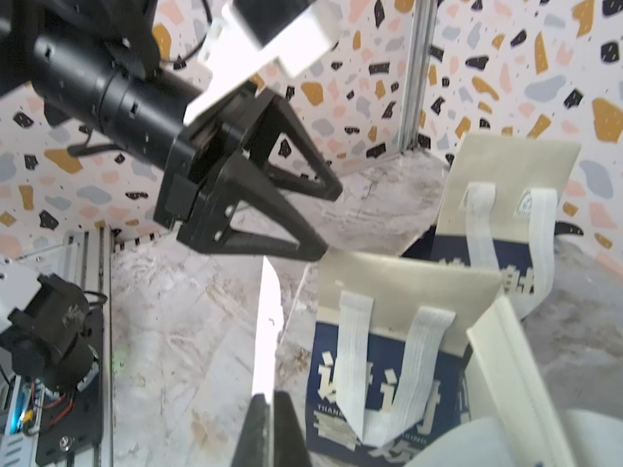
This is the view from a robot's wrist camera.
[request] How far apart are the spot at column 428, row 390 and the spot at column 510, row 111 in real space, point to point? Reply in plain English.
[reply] distance from the spot at column 428, row 390 to the spot at column 510, row 111 is roughly 550 mm
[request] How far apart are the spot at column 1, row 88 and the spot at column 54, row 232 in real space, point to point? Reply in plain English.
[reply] distance from the spot at column 1, row 88 to the spot at column 54, row 232 is roughly 574 mm
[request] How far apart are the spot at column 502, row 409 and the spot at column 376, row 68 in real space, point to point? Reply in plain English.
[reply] distance from the spot at column 502, row 409 to the spot at column 376, row 68 is roughly 717 mm
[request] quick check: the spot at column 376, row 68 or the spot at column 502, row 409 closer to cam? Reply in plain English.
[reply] Of the two, the spot at column 376, row 68 and the spot at column 502, row 409, the one nearest the camera is the spot at column 502, row 409.
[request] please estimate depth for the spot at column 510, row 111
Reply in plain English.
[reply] Relative to the camera, the spot at column 510, row 111 sits at a depth of 669 mm.
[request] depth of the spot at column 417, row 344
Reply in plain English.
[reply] Measured from the camera, the spot at column 417, row 344 is 301 mm away.
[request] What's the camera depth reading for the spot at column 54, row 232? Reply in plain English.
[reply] In this image, the depth of the spot at column 54, row 232 is roughly 652 mm.
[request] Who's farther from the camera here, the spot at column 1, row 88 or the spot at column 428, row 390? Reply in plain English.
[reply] Between the spot at column 1, row 88 and the spot at column 428, row 390, the greater distance from the camera belongs to the spot at column 428, row 390.
